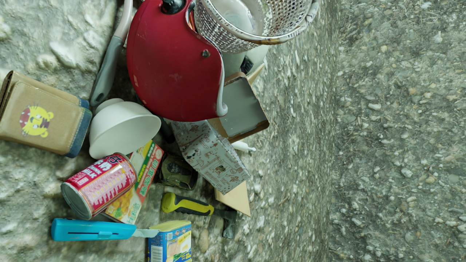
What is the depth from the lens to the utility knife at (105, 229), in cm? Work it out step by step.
Opposite edges: (50, 229), (159, 230)
Real size parallel to the image plane ≈ 17.8 cm
Apparent size = √((159 − 50)² + (230 − 229)²) = 109 px
Focal length ≈ 330 px
Distance = focal length × real size / apparent size = 330 × 17.8 / 109 = 53.9 cm
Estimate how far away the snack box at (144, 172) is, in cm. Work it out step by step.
Opposite edges: (153, 141), (116, 221)
Real size parallel to the image plane ≈ 15.9 cm
Apparent size = √((153 − 116)² + (221 − 141)²) = 88 px
Distance = focal length × real size / apparent size = 330 × 15.9 / 88 = 59.6 cm
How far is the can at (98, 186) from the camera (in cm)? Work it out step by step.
Opposite edges: (69, 206), (130, 161)
Real size parallel to the image plane ≈ 11.5 cm
Apparent size = √((130 − 69)² + (206 − 161)²) = 76 px
Distance = focal length × real size / apparent size = 330 × 11.5 / 76 = 49.9 cm
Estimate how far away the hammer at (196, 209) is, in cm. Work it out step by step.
Opposite edges: (161, 204), (234, 225)
Real size parallel to the image plane ≈ 18.8 cm
Apparent size = √((234 − 161)² + (225 − 204)²) = 76 px
Distance = focal length × real size / apparent size = 330 × 18.8 / 76 = 81.6 cm
